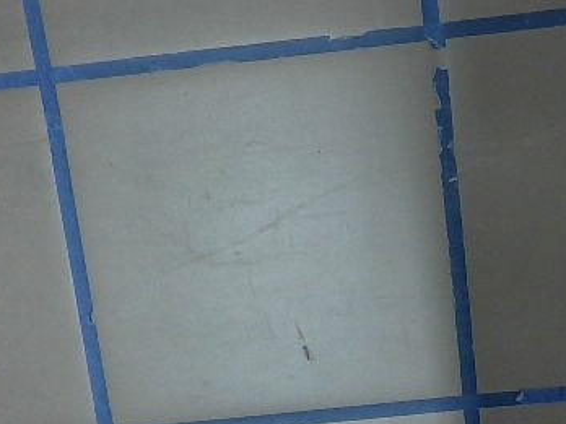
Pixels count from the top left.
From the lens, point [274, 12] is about 45.4 centimetres away.
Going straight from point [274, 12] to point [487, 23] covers 12.9 centimetres.
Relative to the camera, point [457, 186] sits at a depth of 46.0 centimetres.
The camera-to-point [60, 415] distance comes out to 53.1 centimetres.
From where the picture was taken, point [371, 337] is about 48.9 centimetres away.
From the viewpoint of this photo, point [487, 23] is 43.7 centimetres away.
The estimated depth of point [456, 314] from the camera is 47.8 centimetres.
